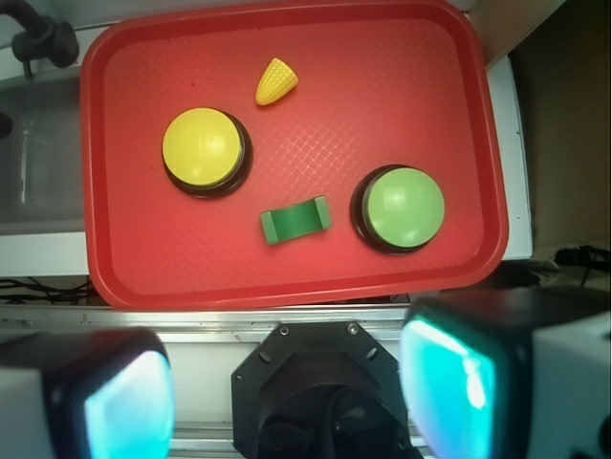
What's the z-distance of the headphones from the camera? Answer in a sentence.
The camera can't see the headphones from here.
What distance is the point at (105,18) from the camera at? Tell me briefly.
Close to 31.4 cm.
How far is the tray at (114,276) from where the picture was taken? Answer in a sentence.
Its depth is about 29.5 cm.
Locate the corn cob and estimate the distance from the camera (centimeters).
(276,82), 29.4 cm
What's the camera depth reading for the point at (319,302)? Tell me briefly.
About 30.1 cm from the camera.
